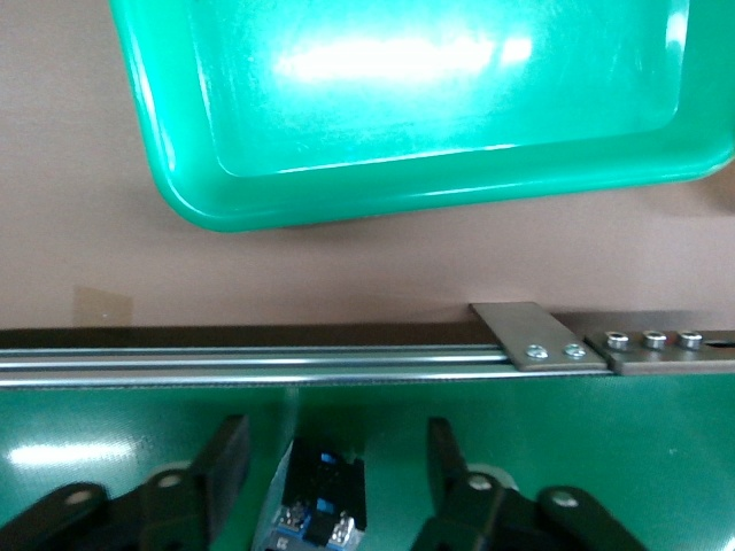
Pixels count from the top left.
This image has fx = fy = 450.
### I want to touch the green tray at 289,111. How should I move, in my own frame? Tell me briefly.
Approximately 2.5 cm left, 12.9 cm up and 5.0 cm forward.

